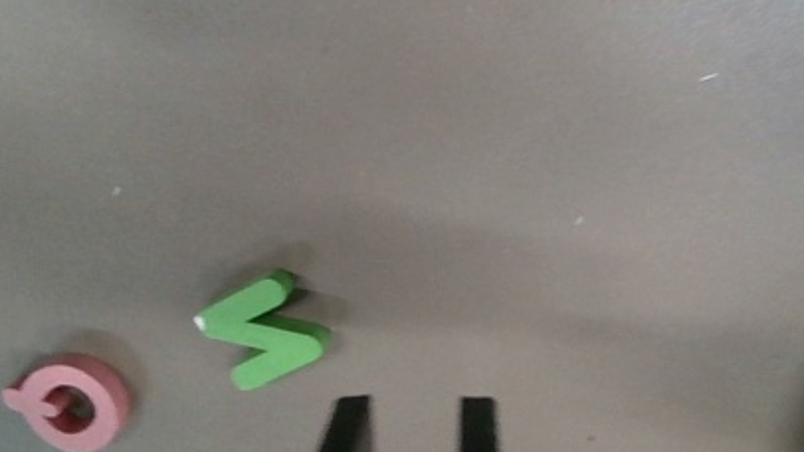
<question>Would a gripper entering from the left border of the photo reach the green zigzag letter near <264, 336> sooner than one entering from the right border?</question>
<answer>yes</answer>
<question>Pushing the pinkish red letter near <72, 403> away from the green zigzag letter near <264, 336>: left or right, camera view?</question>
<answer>left</answer>
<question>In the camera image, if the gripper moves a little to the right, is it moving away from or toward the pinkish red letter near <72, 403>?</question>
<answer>away from</answer>
